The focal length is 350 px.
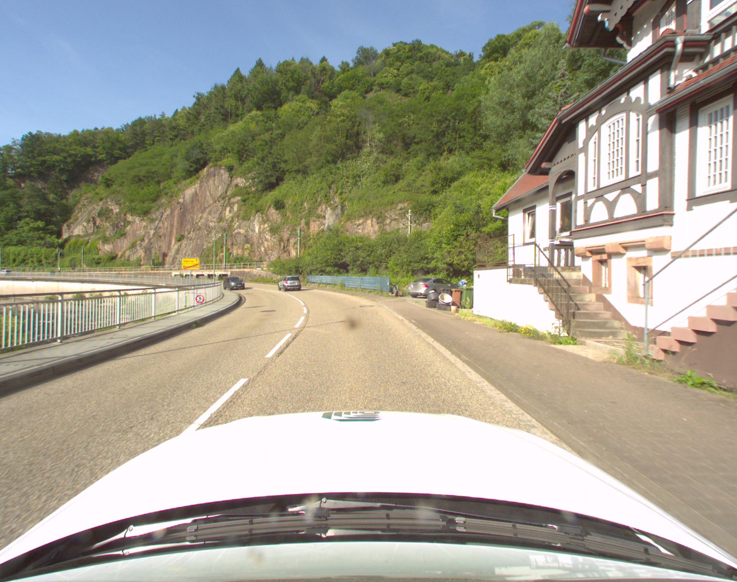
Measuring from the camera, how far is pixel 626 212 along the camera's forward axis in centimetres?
751

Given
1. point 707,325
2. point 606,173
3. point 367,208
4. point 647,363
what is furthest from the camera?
point 367,208

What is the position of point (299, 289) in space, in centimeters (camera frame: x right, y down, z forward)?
(-741, -18, 3679)

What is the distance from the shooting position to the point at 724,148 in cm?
590

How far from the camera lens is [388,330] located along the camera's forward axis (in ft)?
34.2

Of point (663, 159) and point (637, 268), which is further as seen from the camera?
point (637, 268)

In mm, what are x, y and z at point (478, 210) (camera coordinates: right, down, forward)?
(8079, -5979, 26724)

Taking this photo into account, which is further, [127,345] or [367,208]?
[367,208]

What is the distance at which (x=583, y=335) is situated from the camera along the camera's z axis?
7.76m

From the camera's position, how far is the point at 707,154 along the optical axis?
6168 millimetres

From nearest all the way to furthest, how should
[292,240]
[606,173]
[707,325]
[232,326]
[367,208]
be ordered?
[707,325]
[606,173]
[232,326]
[367,208]
[292,240]

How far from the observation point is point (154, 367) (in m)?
6.47

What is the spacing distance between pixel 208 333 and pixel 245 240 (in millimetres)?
67251

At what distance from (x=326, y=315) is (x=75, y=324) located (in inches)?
320

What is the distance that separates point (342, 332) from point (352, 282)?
23.0 m

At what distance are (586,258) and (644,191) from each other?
7.44 feet

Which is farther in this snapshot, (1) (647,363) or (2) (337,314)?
(2) (337,314)

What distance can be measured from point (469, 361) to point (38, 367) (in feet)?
24.4

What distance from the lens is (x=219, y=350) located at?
7876 millimetres

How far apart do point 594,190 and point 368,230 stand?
47.6 meters

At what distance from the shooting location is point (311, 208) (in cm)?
6442

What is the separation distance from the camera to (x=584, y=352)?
682 cm

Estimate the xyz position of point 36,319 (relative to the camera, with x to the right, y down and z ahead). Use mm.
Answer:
(-7366, 619, 7399)
